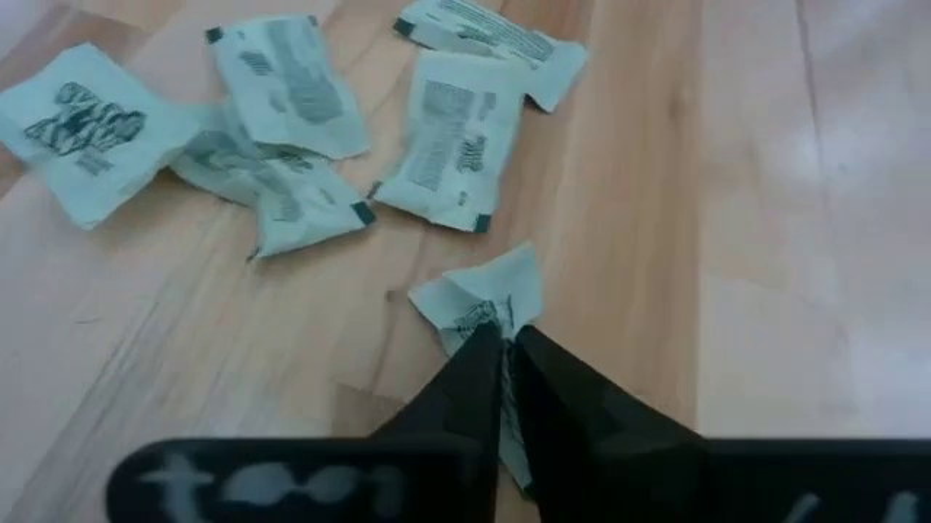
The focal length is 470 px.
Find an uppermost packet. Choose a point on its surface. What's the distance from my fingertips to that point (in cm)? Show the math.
Where the fingertips would meet: pixel (512, 348), depth ~ 11.0 cm
Uppermost packet: pixel (293, 96), depth ~ 13.3 cm
Forward = object depth - fingertip depth = 13.3 - 11.0 = 2.3 cm
Right of the fingertips ~ -6.0 cm
Down from the fingertips ~ -6.7 cm
Total distance = sqrt(forward**2 + right**2 + down**2) = sqrt(2.3**2 + (-6.0)**2 + (-6.7)**2) = 9.3 cm
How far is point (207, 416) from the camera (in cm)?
10.0
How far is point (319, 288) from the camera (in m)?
0.115
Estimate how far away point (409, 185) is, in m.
0.129
